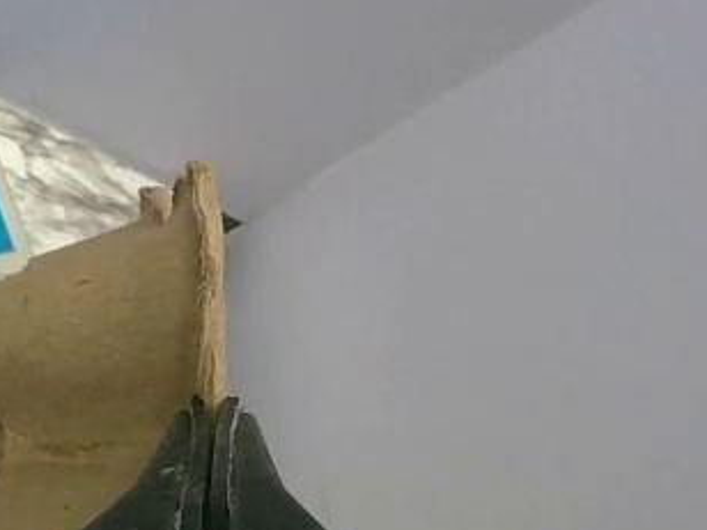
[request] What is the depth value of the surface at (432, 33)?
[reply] around 58.7cm
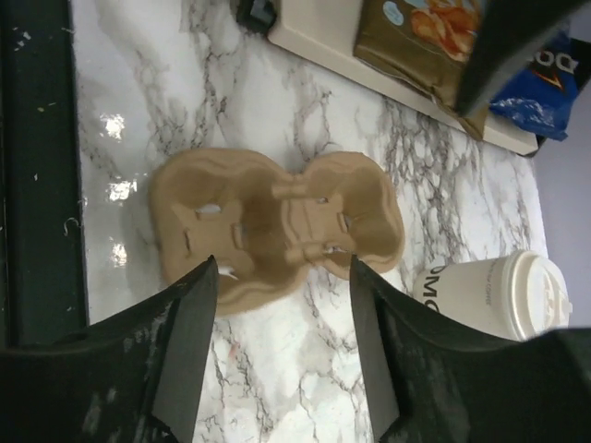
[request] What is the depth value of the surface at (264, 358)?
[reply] around 28.0cm
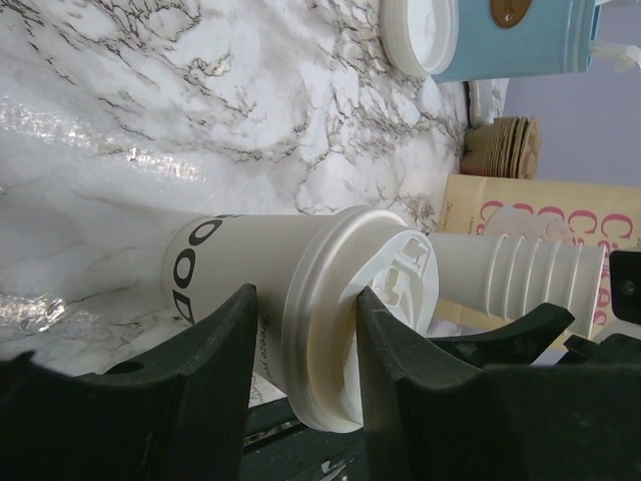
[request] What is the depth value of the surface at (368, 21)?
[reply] around 33.1cm
